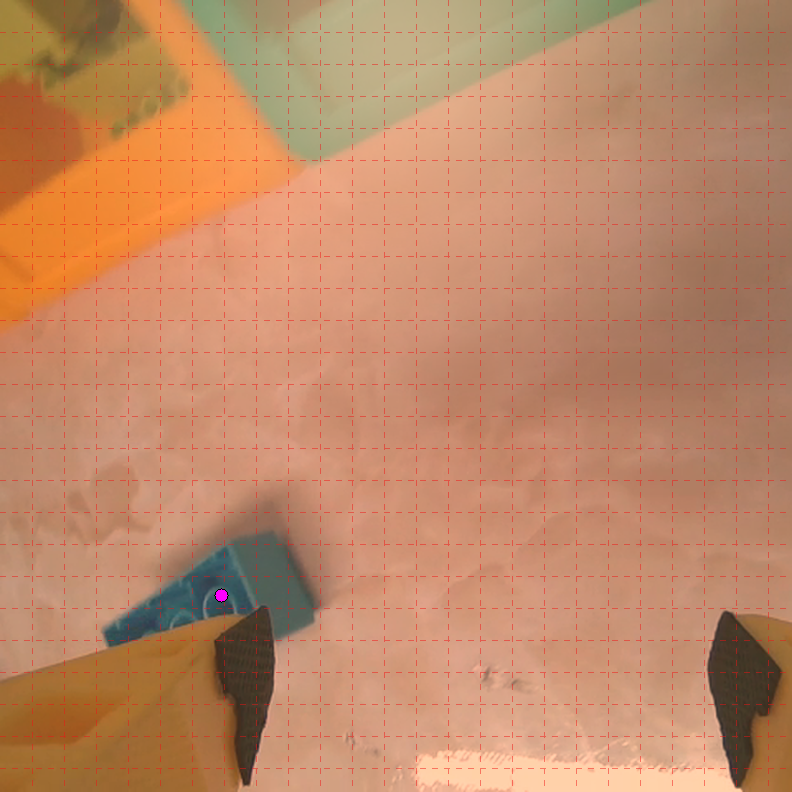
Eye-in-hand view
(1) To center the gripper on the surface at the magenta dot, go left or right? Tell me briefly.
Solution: Left for the surface at the magenta dot.
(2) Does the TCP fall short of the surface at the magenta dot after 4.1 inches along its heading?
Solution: No
